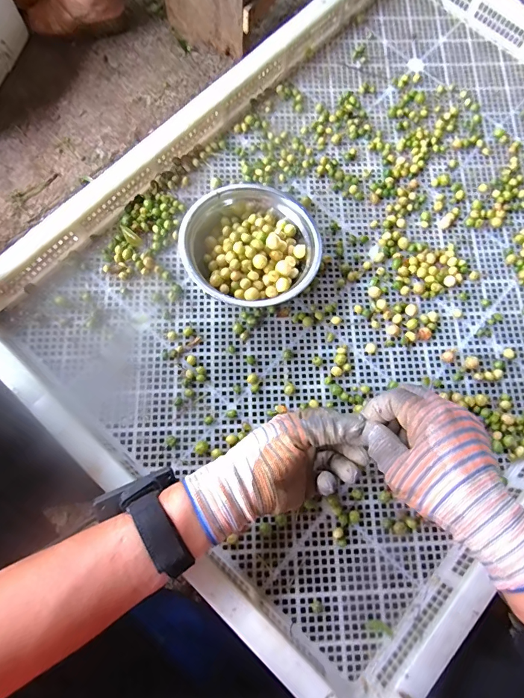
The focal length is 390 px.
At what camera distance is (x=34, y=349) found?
1.442ft

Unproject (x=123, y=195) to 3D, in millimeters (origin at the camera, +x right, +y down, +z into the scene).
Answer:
(-167, -185, 476)

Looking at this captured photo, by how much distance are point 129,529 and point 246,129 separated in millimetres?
490

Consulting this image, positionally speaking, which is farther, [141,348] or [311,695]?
[141,348]

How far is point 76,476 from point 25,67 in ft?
3.148

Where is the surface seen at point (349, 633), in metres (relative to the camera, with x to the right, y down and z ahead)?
(0.084, 0.274, 0.379)

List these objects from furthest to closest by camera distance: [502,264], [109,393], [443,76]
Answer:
[443,76] > [502,264] > [109,393]

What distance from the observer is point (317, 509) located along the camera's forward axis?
1.338 ft

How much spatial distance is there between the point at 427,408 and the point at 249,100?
473 millimetres

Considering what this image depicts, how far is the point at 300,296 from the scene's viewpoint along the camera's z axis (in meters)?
0.475

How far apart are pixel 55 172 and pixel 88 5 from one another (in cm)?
37.6

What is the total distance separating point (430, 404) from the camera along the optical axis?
0.954 ft

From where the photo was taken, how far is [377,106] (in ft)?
1.781

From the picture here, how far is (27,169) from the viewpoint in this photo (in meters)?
0.810

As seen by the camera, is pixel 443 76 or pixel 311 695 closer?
pixel 311 695

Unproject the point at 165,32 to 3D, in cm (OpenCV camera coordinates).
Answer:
(-22.6, -74.6, 92.9)

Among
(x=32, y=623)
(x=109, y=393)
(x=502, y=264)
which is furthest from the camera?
(x=502, y=264)

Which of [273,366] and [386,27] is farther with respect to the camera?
[386,27]

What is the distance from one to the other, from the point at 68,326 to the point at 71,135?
605mm

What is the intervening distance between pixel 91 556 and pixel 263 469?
13.5 cm

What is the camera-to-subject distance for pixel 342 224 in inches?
19.77

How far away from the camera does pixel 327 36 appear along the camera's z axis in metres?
0.562

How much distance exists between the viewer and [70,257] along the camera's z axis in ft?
1.531
